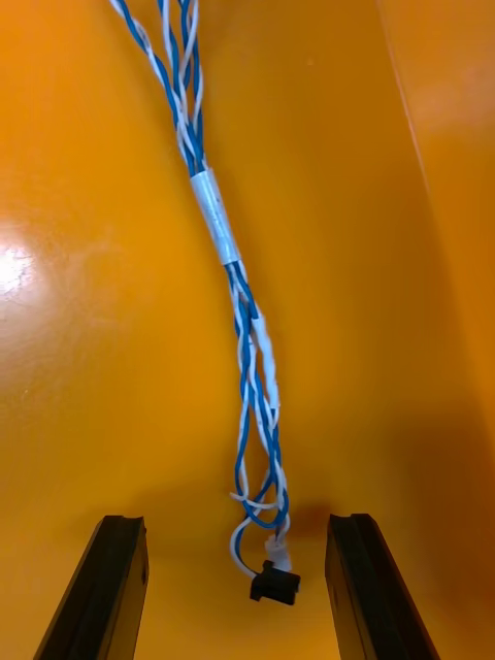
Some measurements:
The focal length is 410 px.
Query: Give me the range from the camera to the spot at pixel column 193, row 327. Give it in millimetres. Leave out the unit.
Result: 98
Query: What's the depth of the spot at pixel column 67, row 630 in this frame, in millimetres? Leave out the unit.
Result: 70
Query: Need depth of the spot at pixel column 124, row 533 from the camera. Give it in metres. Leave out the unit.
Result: 0.093
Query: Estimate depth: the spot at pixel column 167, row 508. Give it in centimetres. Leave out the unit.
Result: 10.8
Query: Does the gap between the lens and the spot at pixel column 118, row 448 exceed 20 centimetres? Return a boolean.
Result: False
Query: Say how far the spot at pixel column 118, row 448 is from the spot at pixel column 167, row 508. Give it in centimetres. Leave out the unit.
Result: 2.1
